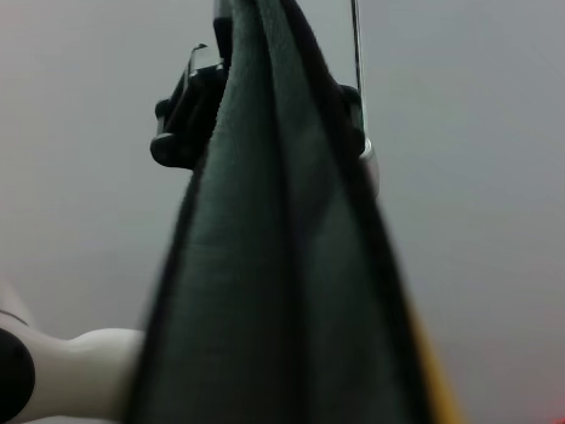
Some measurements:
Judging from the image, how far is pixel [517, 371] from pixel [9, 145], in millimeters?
Best guess: 524 millimeters.
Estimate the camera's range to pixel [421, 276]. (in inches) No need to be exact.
Looks like 27 inches.
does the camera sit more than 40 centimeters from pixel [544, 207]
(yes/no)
Yes.
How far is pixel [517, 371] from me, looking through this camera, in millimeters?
Pixel [517, 371] sits about 673 millimeters away.
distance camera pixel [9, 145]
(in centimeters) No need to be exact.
Looks like 72 centimeters.
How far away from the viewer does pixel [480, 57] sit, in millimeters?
Estimated at 713 millimeters.
